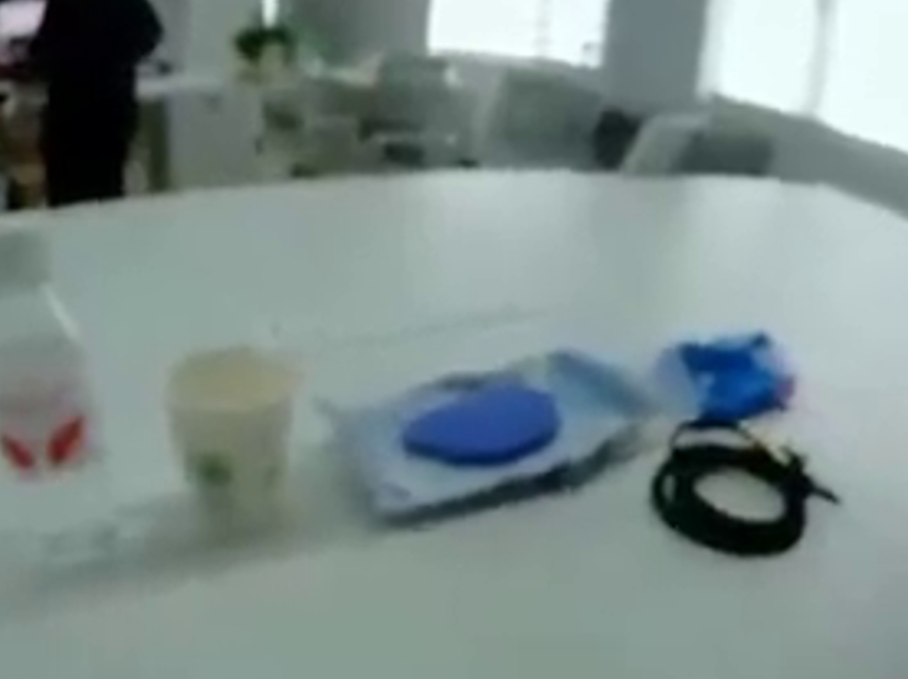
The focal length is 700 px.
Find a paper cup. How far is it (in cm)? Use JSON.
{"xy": [234, 428], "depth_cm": 32.4}
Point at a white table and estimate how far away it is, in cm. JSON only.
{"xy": [450, 244], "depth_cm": 83.8}
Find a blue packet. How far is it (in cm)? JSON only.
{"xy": [722, 375], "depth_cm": 53.9}
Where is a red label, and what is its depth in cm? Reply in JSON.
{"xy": [60, 437], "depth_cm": 28.4}
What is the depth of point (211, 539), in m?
0.352
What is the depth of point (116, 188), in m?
2.394
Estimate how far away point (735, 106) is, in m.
2.519
